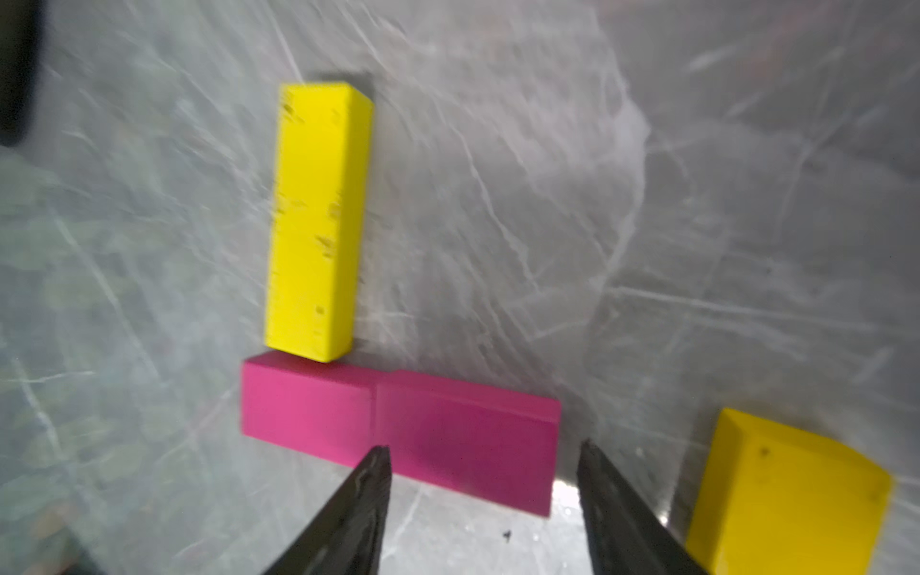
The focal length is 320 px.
In this camera frame, is the yellow block seen at 324,126 above or below where the gripper is pointing, i.e. should it move up or down? Answer in a sentence.
Going by the hand-eye camera, the hand must shift toward the yellow block seen at 324,126 up.

Left or right: where is the yellow block seen at 324,126 relative to the jaws? Answer in a sentence.
Relative to my fingers, the yellow block seen at 324,126 is on my left.

Using the camera on my hand, how far up or down is the magenta block seen at 471,438 from where I point? Answer in a sentence.
Relative to where the jaws point in the wrist view, the magenta block seen at 471,438 is 0.003 m up.

How far from the camera would you say the magenta block seen at 471,438 is? Answer in a sentence.
The magenta block seen at 471,438 sits 0.099 m from the camera.

How far in the gripper's pointing direction does the yellow block seen at 324,126 lie beyond the fingertips? Answer in a sentence.
Only counting the approach direction, the yellow block seen at 324,126 is forward of the fingertip plane by 0.056 m.

